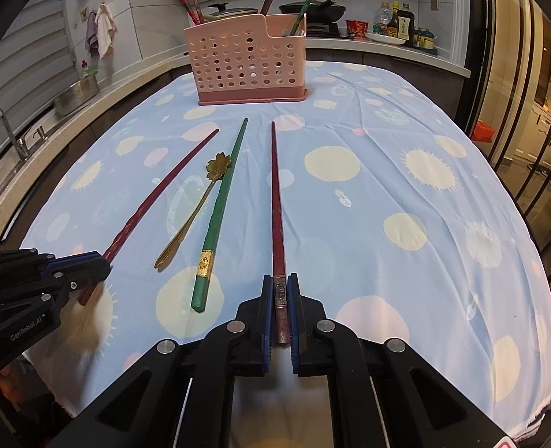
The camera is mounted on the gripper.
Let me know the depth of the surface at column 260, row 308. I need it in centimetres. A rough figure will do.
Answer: 9
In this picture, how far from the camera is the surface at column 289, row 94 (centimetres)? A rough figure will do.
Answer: 31
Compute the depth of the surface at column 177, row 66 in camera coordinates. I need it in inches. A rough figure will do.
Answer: 29
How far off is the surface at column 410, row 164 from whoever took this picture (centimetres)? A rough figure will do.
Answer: 19
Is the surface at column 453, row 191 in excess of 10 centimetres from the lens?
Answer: yes
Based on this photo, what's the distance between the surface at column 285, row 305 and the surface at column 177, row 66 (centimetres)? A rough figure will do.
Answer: 103
